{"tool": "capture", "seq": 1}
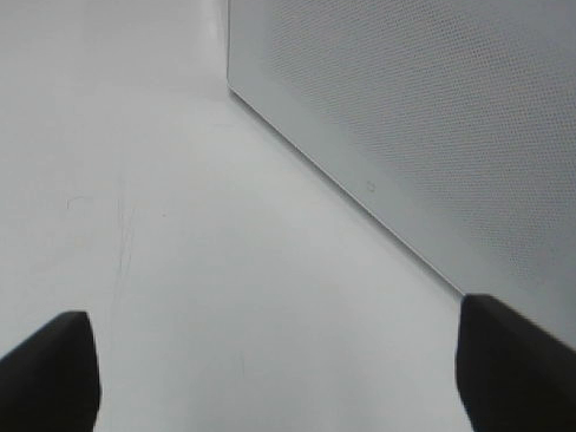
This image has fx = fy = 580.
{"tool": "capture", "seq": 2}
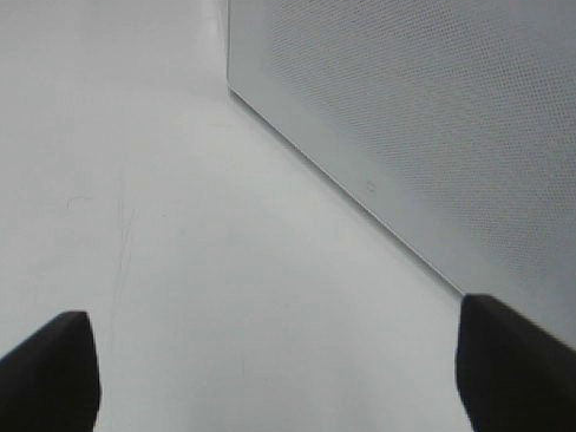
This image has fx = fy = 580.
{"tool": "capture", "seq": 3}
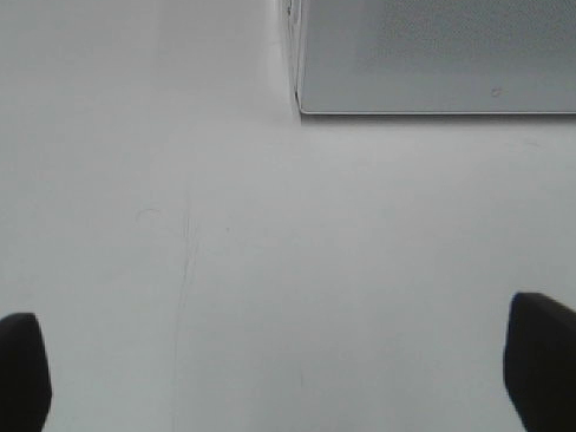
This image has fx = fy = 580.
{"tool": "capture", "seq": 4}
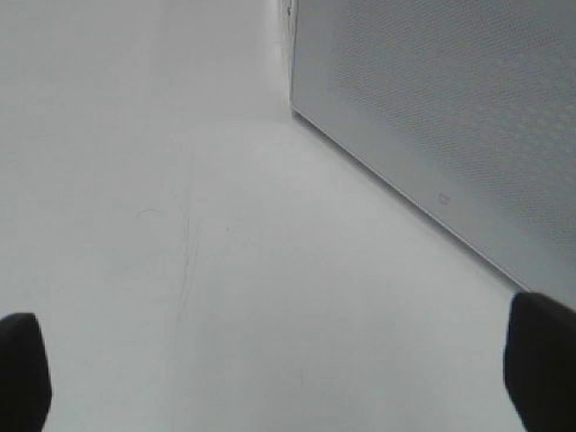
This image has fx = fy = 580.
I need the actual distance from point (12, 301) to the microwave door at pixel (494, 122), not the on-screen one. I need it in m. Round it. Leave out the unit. 0.35
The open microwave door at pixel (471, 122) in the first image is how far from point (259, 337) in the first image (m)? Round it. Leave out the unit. 0.19
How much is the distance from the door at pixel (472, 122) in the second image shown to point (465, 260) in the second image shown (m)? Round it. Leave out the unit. 0.11
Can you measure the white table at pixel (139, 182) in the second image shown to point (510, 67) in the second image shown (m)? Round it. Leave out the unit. 0.29
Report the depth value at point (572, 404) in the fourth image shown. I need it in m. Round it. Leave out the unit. 0.10
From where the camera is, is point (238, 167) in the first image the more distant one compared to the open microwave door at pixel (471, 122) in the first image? yes
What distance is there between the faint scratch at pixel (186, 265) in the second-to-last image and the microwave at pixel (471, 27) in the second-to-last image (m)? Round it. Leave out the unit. 0.30
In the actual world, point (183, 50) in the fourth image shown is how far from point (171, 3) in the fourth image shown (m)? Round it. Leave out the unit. 0.09
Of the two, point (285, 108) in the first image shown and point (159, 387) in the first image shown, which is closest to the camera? point (159, 387) in the first image shown
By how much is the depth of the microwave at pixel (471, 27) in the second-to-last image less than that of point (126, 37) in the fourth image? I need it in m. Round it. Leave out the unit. 0.15
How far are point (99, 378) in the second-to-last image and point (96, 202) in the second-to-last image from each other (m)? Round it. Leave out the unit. 0.15
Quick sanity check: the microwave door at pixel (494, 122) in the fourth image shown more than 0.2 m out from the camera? yes
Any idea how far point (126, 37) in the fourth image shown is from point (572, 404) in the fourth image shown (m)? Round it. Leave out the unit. 0.61
